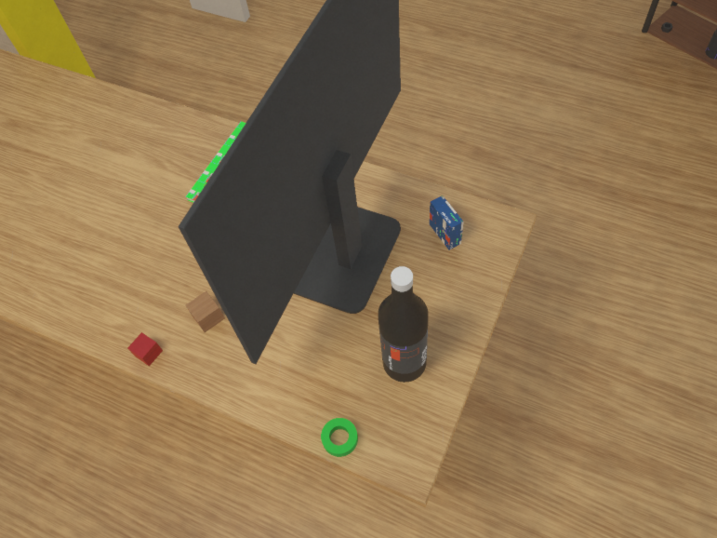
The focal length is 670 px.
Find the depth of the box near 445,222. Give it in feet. 4.0
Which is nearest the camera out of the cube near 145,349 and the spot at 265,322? spot at 265,322
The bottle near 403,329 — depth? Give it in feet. 3.2
